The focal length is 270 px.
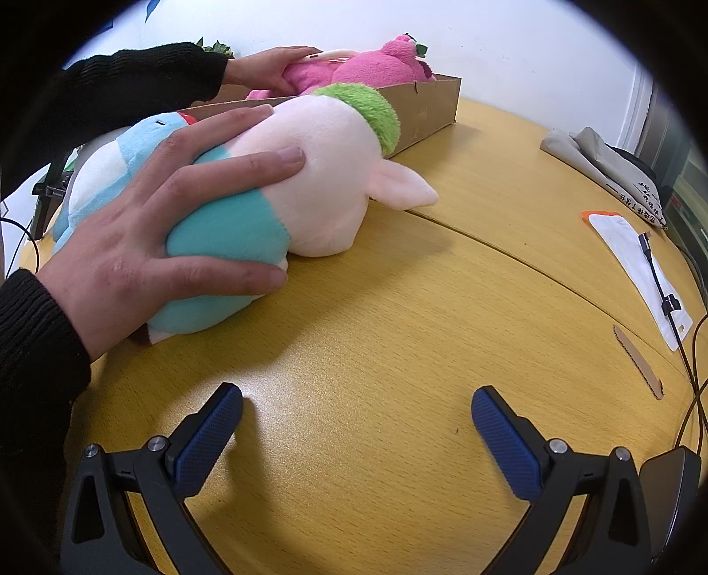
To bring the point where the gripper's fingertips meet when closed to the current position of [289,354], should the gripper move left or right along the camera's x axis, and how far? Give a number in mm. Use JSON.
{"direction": "left", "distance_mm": 33}

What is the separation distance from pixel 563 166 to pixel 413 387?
0.471 metres

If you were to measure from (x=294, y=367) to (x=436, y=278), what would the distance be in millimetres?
95

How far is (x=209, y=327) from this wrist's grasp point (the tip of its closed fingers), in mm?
86

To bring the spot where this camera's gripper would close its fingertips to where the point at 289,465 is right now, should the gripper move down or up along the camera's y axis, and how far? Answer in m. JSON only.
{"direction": "down", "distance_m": 0.030}

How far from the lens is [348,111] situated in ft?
0.370

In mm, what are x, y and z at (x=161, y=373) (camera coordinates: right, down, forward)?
(-106, 37, 118)

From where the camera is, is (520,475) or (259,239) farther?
(259,239)

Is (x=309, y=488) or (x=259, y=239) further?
(x=259, y=239)

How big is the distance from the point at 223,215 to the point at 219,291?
0.033 metres

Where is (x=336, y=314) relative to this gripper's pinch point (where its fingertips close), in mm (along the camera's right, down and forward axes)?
(-11, -32, 12)

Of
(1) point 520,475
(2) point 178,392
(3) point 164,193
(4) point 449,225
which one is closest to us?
(1) point 520,475

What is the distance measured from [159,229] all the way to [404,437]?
5.41 inches

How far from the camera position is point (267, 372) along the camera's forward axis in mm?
121

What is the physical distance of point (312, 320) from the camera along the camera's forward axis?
139mm

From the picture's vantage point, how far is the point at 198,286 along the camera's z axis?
9.9 cm

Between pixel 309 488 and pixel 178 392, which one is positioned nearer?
pixel 309 488

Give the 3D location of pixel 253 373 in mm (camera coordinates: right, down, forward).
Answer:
(-49, 33, 121)

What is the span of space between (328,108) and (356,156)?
0.099 ft

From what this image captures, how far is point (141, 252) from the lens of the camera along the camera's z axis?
3.48 inches

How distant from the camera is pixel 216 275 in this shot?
0.103 metres

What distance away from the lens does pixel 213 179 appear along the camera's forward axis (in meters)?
0.092

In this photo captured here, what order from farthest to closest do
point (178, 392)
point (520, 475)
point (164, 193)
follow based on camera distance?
point (178, 392)
point (164, 193)
point (520, 475)

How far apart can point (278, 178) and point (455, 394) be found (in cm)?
12.6

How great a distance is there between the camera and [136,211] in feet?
0.283

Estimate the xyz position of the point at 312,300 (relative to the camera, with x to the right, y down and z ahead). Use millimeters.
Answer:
(-23, -2, 146)

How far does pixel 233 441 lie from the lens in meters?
0.101
